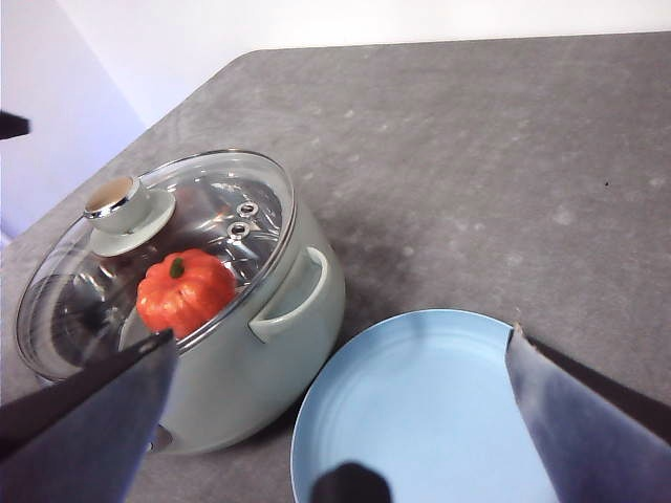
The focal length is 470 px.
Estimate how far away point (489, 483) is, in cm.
30.8
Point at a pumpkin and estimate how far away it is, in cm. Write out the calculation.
Pixel: (187, 292)
Opposite edges: (141, 320), (222, 264)
Size in the image = √((222 - 141)² + (320 - 264)²) = 98 px
Actual size ≈ 7.9 cm
Depth = focal length × actual size / size in the image = 470 × 7.9 / 98 = 37.9 cm
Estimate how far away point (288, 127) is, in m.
0.736
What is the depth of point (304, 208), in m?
0.381
